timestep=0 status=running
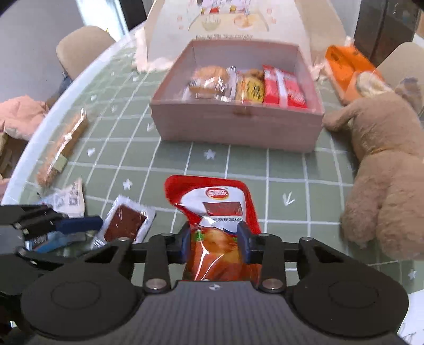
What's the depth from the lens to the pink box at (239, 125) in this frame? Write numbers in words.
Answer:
Eight inches
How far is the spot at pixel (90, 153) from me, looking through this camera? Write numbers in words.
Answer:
Eleven inches
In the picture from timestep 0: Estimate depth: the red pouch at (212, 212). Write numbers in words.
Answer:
Five inches
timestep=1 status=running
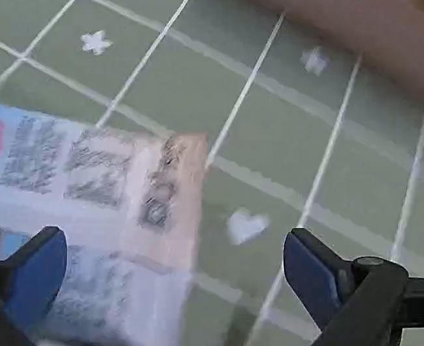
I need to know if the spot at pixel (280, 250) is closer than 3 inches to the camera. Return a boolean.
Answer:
False
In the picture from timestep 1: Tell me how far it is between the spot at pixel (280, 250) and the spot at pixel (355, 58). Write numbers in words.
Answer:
Five inches
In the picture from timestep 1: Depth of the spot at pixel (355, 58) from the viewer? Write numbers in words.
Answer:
Ten inches
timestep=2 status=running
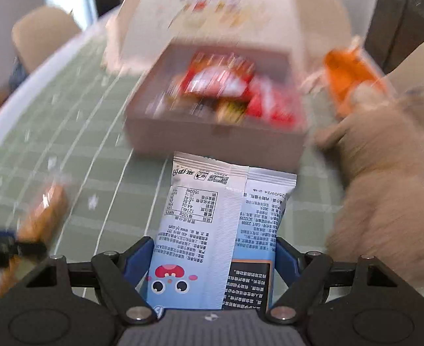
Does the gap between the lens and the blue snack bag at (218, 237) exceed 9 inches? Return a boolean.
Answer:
False
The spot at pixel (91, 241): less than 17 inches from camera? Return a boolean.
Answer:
True
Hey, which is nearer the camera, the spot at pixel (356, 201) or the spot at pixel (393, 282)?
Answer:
The spot at pixel (393, 282)
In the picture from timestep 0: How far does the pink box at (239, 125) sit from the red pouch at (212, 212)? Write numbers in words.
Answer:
Five inches
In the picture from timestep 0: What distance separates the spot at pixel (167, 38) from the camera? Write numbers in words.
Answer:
Fourteen inches
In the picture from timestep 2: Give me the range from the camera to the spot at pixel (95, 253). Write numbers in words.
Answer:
Nine inches
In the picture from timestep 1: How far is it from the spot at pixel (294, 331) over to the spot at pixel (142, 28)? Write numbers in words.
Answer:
Six inches
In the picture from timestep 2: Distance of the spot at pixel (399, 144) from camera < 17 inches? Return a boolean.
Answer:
True
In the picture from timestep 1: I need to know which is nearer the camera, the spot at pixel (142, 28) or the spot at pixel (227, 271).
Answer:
The spot at pixel (227, 271)
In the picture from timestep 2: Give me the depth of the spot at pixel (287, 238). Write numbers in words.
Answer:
Nine inches
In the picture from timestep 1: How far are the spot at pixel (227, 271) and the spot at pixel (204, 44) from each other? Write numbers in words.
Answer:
Four inches
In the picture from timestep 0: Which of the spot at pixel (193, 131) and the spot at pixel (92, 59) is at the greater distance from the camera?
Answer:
The spot at pixel (92, 59)
